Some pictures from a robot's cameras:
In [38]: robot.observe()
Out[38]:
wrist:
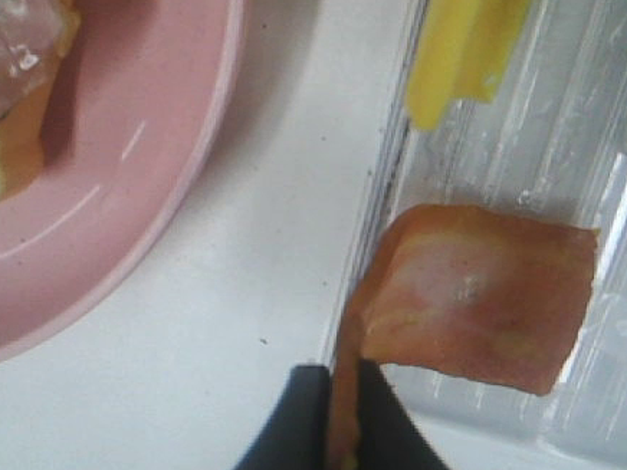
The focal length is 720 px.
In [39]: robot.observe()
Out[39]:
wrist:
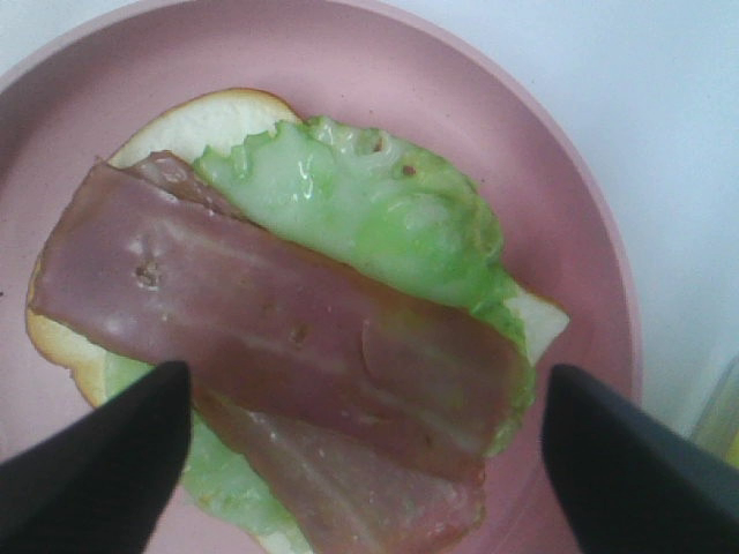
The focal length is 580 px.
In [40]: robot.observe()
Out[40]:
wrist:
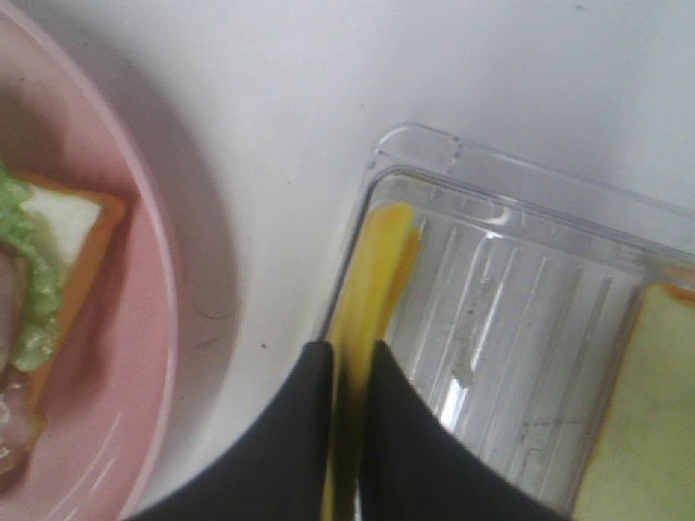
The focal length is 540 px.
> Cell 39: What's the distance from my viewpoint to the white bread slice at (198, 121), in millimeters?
~158 mm.
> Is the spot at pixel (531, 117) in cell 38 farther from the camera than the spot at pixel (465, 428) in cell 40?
No.
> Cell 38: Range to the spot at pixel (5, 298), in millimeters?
~179 mm.
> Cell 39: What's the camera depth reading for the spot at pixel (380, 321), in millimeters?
~157 mm.
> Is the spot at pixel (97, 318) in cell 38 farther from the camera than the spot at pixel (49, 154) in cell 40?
Yes.
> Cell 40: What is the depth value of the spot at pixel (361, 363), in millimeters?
~113 mm.
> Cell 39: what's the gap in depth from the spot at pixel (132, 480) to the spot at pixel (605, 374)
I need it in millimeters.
~83 mm.
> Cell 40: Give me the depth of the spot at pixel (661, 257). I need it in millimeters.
~188 mm.
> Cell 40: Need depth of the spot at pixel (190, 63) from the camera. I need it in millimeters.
~173 mm.
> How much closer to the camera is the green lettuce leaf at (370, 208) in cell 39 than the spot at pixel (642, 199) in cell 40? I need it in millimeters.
25 mm.
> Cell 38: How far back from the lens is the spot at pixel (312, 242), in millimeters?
~181 mm.
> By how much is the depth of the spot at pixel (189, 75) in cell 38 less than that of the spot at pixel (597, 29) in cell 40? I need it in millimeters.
25 mm.
